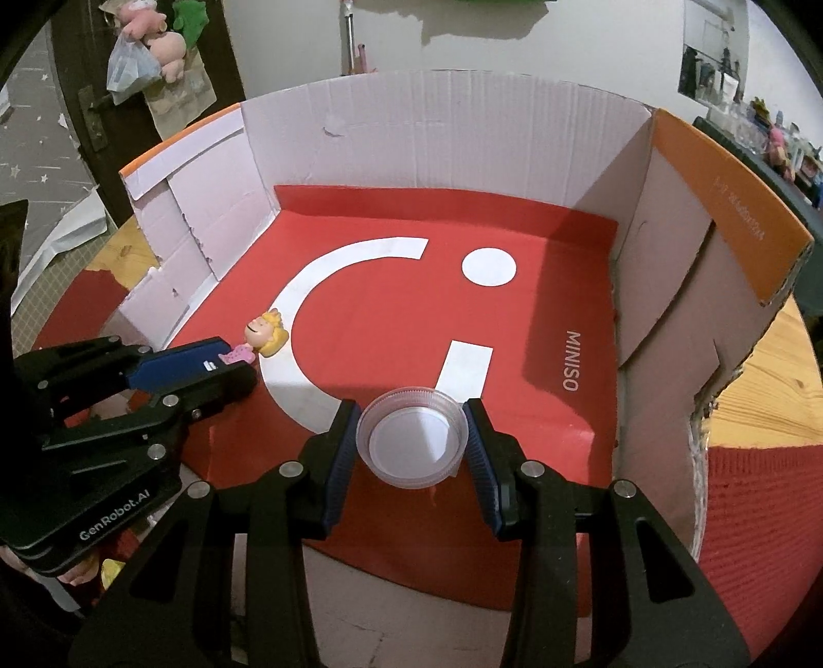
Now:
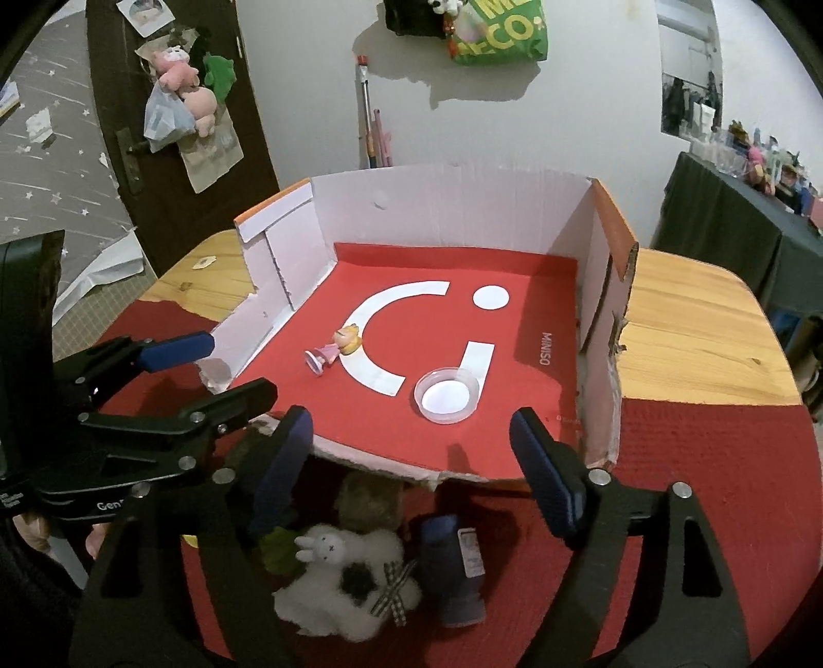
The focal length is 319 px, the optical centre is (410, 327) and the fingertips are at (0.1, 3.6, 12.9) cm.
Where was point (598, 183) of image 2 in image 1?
[667, 115]
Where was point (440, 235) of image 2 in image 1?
[417, 172]
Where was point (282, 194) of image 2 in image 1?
[195, 127]
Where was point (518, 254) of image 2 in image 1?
[531, 204]
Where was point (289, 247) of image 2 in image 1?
[208, 198]
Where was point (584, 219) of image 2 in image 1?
[634, 164]
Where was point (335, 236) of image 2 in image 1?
[275, 177]
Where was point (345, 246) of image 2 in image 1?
[289, 189]
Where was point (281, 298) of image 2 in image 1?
[199, 268]
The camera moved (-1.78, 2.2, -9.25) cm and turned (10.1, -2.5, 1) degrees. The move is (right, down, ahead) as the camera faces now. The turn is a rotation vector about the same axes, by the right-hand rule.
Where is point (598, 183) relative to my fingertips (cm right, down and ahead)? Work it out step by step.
In image 1: (667, 115)
Lens distortion: too large to triangulate
Depth by eye: about 19.3 cm
Right of the camera: about 14.4 cm
Down from the camera: about -11.0 cm
Offset = (right, down, depth) - fingertips = (14.4, -11.0, 19.3) - (0.1, 3.6, 12.9) = (14.3, -14.6, 6.4) cm
Between the fingers? no
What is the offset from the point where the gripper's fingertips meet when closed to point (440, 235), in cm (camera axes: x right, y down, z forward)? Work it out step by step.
In image 1: (417, 172)
Lens distortion: too large to triangulate
Depth by eye: about 29.6 cm
Right of the camera: about 2.9 cm
Down from the camera: about -8.9 cm
Offset = (right, down, depth) - fingertips = (2.9, -8.9, 29.6) - (0.1, 3.6, 12.9) = (2.8, -12.5, 16.7) cm
Between the fingers? no
